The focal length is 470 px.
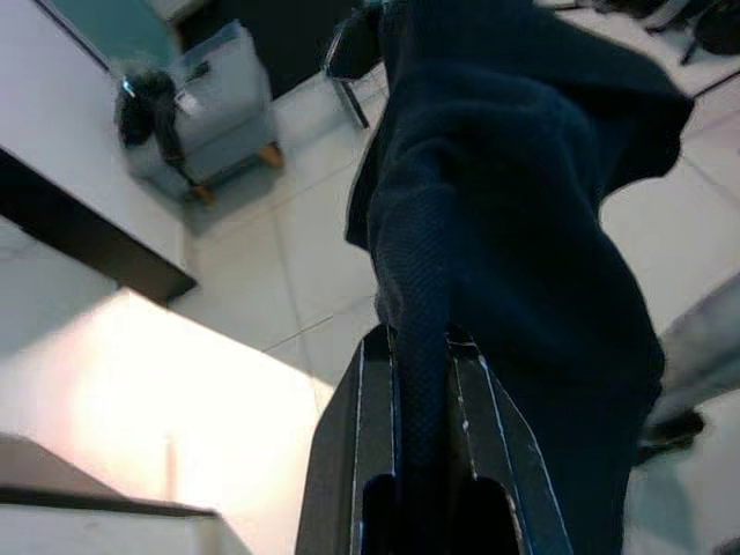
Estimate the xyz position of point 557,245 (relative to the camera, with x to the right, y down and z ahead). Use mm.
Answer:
(50, -8, 125)

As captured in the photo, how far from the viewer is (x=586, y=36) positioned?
15.4cm

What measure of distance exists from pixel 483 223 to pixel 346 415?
7.2cm

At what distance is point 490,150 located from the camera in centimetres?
12.2

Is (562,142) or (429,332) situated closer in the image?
(429,332)

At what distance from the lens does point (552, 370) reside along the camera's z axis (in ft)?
0.399

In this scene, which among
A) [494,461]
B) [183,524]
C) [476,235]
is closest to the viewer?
[494,461]

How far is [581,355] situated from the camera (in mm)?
125

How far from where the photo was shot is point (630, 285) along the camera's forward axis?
132mm

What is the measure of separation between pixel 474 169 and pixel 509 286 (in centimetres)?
3.2

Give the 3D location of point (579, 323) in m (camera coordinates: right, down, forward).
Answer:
(0.057, 0.013, 0.127)

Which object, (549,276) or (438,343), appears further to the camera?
(549,276)

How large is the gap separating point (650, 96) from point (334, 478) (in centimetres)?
17.3

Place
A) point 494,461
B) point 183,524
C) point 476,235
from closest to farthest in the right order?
point 494,461
point 476,235
point 183,524

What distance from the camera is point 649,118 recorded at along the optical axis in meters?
0.176

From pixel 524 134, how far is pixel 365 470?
92mm

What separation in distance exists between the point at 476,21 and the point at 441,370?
11.4cm

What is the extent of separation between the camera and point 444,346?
8.3cm

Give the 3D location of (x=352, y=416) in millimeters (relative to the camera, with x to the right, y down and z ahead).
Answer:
(-3, 21, 70)

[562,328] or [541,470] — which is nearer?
[541,470]

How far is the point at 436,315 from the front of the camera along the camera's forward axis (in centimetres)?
8.6

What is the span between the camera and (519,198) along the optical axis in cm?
12.4

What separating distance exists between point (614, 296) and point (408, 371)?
79 millimetres
